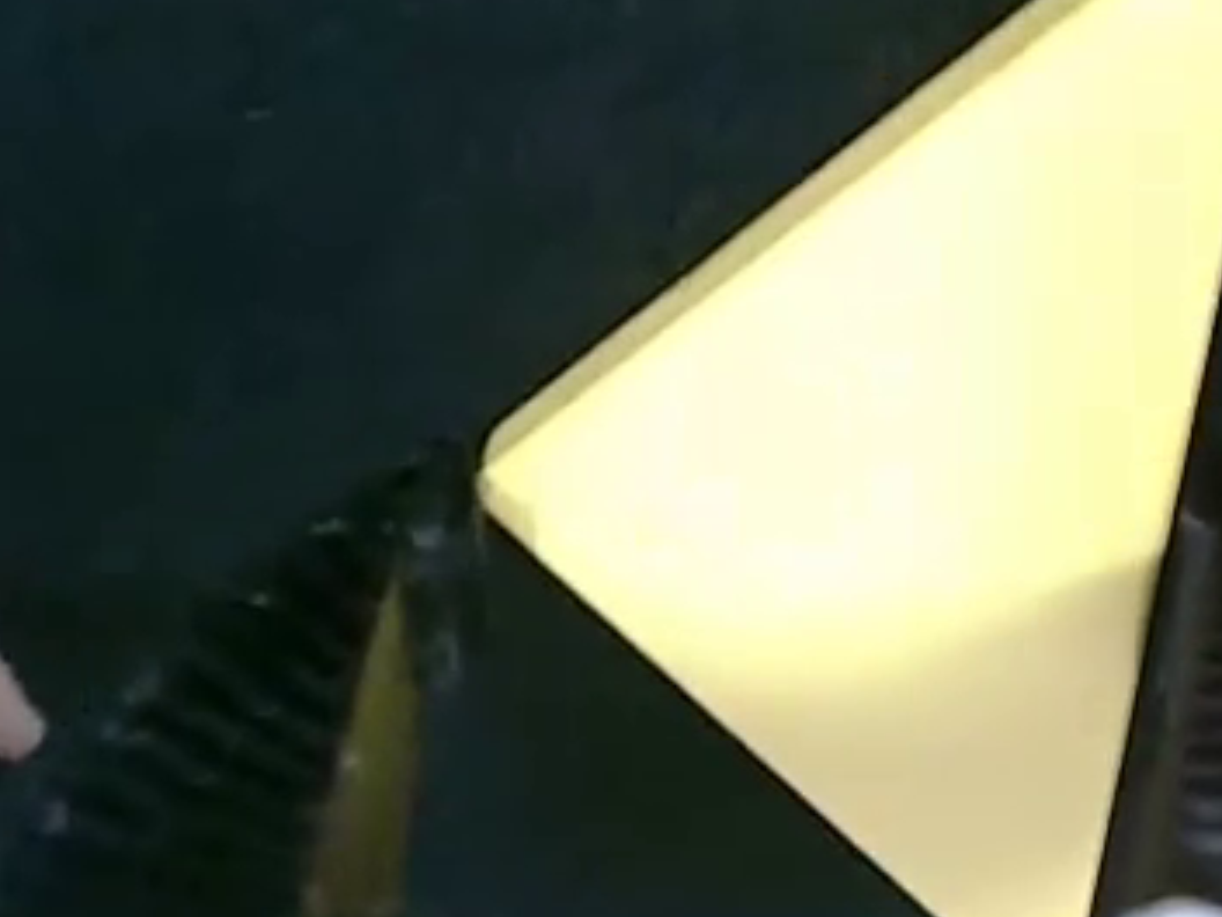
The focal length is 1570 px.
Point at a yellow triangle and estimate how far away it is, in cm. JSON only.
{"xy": [855, 484], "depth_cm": 11.5}
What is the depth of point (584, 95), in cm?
10.1
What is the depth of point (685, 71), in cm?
9.9
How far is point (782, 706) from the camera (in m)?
0.125
